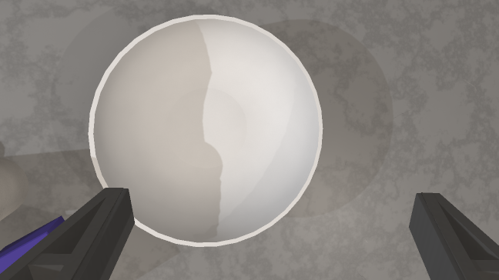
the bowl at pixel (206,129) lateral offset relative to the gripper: left: 6 cm
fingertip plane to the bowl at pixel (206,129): 21 cm
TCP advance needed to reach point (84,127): 20 cm
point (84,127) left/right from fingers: left: 14 cm
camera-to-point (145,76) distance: 30 cm
